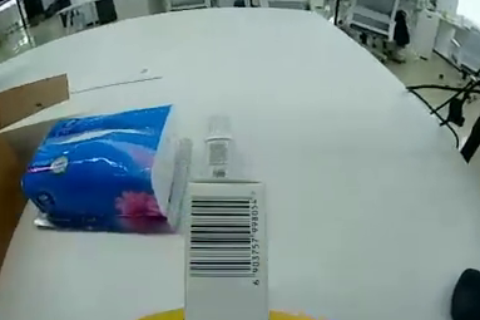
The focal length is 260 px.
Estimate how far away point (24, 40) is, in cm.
351.8
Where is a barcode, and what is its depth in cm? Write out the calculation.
Location: (221, 232)
Endpoints: (221, 197), (221, 276)
Span in the image = 276 − 197 = 79 px
Actual span ≈ 2.6 cm
Depth = focal length × actual span / span in the image = 260 × 2.6 / 79 = 8.6 cm
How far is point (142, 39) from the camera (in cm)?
57.9
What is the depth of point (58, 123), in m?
0.23
